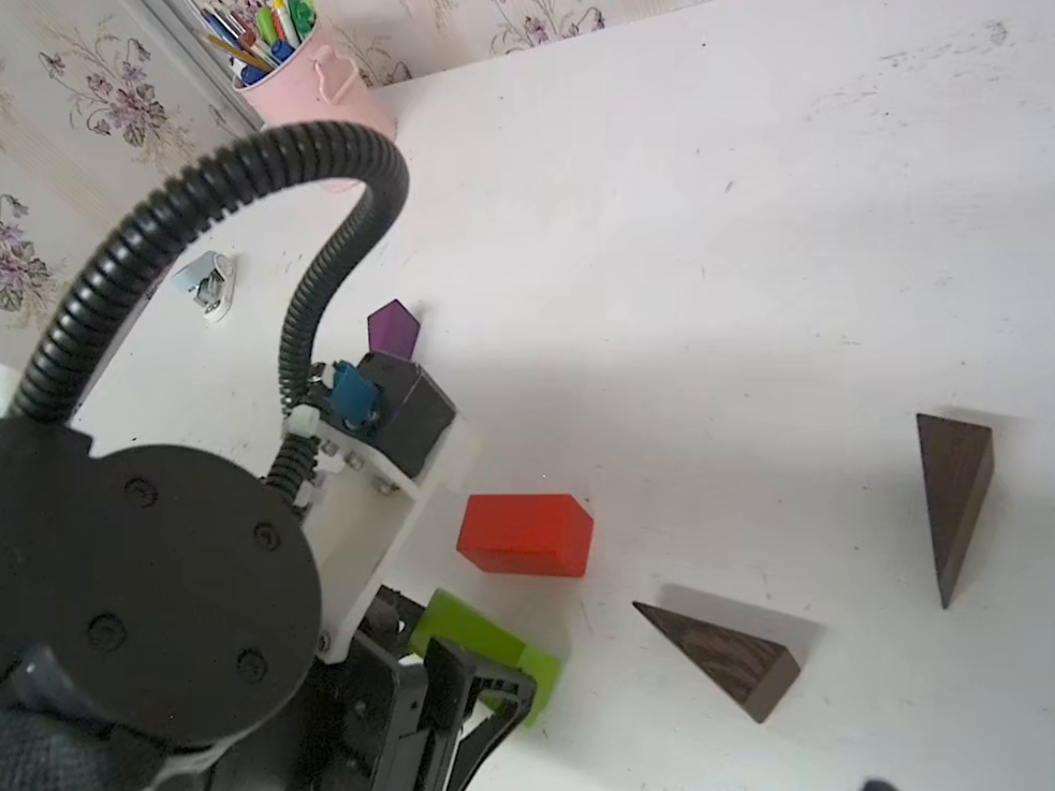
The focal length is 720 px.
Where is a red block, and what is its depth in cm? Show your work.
Location: (519, 532)
Edge pixels: (461, 530), (591, 537)
Size in the image = √((591 - 461)² + (537 - 530)²) = 130 px
True size ≈ 6.4 cm
Distance from the camera = focal length × true size / size in the image = 720 × 6.4 / 130 = 35.4 cm
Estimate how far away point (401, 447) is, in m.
0.236
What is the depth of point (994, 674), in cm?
25.5
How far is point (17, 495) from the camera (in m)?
0.123
